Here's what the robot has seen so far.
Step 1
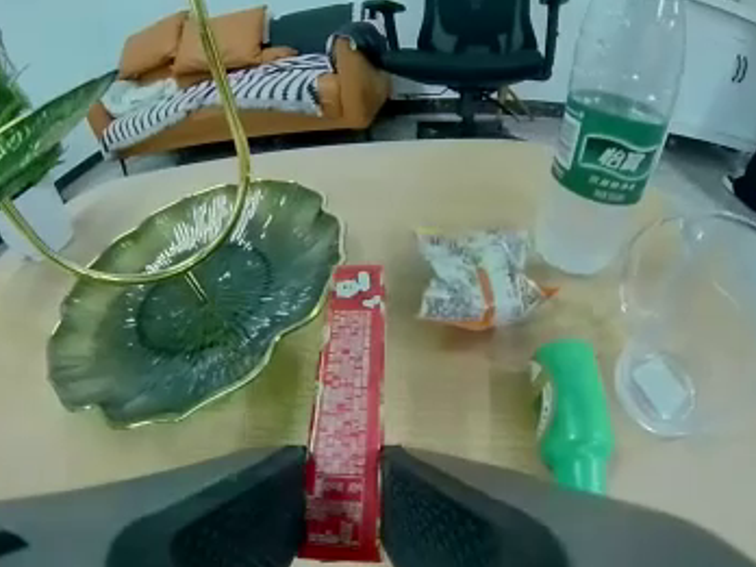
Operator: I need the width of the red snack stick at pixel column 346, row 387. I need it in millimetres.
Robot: 24 millimetres
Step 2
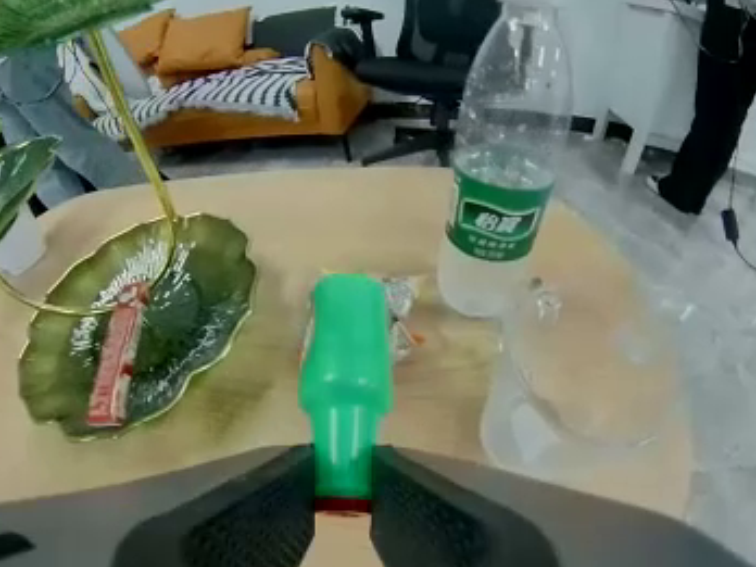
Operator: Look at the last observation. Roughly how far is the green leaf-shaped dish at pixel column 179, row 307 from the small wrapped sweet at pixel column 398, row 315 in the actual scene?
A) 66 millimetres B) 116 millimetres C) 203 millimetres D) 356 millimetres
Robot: C
